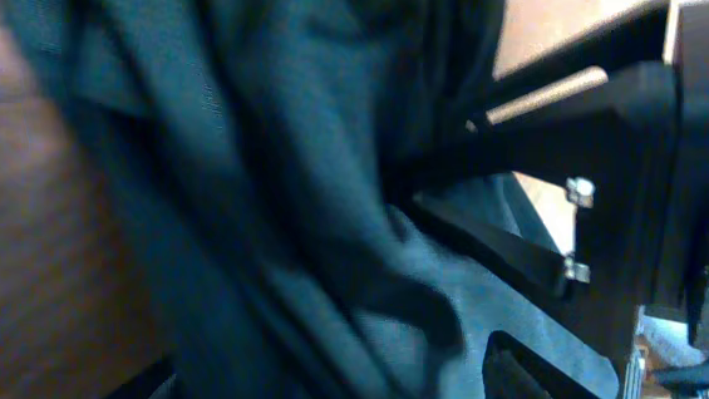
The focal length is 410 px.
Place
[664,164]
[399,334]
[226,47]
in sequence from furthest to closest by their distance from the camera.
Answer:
[399,334] → [226,47] → [664,164]

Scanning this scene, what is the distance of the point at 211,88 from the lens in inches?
3.65

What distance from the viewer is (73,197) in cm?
9.2

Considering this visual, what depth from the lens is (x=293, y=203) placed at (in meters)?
0.101

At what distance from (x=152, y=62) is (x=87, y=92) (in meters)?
0.017

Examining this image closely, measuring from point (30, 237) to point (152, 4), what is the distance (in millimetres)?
57

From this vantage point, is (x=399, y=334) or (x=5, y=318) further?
(x=399, y=334)

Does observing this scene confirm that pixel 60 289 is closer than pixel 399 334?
Yes

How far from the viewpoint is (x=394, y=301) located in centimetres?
11.5

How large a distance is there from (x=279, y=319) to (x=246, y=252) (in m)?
0.020

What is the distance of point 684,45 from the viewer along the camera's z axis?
0.279 feet

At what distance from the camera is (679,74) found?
76 mm

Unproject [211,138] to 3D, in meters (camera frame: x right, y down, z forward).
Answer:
(-0.033, -0.014, 0.092)

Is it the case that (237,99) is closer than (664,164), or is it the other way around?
(664,164)

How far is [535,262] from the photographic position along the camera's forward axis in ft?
0.369

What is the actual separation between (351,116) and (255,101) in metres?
0.027

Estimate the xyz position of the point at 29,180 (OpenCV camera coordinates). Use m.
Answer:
(-0.071, -0.004, 0.086)

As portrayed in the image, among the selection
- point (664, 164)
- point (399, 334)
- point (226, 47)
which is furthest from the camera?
point (399, 334)

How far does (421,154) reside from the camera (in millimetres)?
117

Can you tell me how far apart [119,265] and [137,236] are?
0.014 metres

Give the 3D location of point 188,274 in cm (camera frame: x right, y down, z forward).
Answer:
(-3.9, 1.7, 9.4)

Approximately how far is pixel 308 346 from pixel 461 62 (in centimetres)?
11.6

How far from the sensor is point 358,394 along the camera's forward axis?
111 mm
